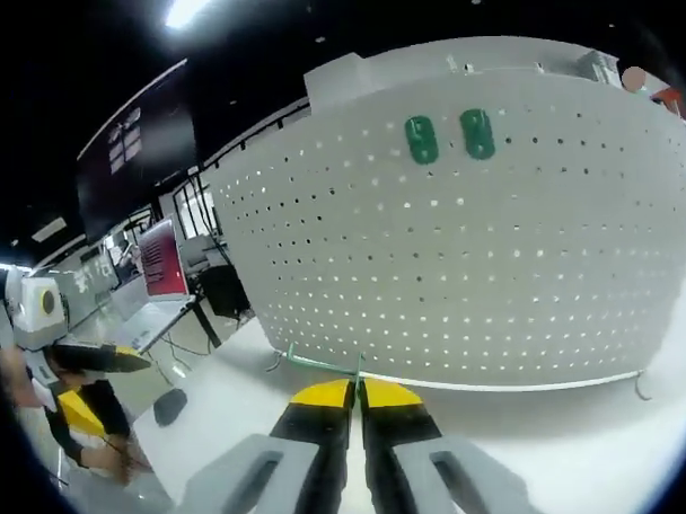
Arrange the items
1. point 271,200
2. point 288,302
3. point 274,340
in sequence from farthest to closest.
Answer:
point 274,340 → point 288,302 → point 271,200

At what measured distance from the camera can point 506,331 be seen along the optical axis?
8.27 inches

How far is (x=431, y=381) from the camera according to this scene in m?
0.290

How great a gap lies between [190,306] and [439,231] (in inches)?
25.79

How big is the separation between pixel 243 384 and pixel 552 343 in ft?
1.654

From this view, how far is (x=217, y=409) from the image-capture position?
0.327m

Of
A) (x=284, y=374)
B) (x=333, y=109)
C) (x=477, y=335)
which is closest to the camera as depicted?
(x=333, y=109)

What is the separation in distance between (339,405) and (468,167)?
19.8cm

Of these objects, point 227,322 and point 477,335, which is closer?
point 477,335

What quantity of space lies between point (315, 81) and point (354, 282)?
3.139 meters

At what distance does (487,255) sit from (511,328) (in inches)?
3.69

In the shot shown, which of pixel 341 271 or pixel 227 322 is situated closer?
pixel 341 271

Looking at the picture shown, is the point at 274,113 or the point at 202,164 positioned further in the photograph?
the point at 274,113

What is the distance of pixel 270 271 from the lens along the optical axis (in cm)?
35.6

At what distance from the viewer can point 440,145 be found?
0.587ft

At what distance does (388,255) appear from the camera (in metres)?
0.247

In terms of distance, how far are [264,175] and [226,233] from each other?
0.154 metres

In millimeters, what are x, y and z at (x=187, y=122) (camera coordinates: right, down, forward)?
(-380, -332, 422)

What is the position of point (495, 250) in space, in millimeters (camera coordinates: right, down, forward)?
(141, -7, 189)

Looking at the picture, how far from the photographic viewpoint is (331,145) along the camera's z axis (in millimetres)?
228

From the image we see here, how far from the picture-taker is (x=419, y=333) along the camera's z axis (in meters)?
0.268

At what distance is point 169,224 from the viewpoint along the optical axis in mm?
555

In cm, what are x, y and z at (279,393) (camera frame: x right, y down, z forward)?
(-11.2, 23.4, 35.3)
